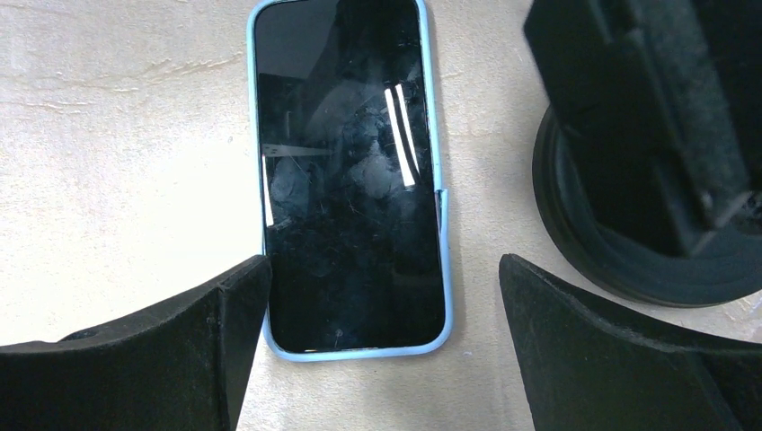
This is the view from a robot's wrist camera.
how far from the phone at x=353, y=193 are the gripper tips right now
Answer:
Approx. 0.034 m
